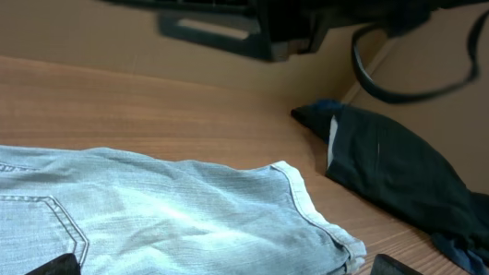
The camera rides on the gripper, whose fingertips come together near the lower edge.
1. Is the denim right of the gripper or left of it?
1: left 2: right
1
2. Give the along-axis distance from the fingertip plane to the denim.
1: 4 cm 2: 9 cm 3: 18 cm
3
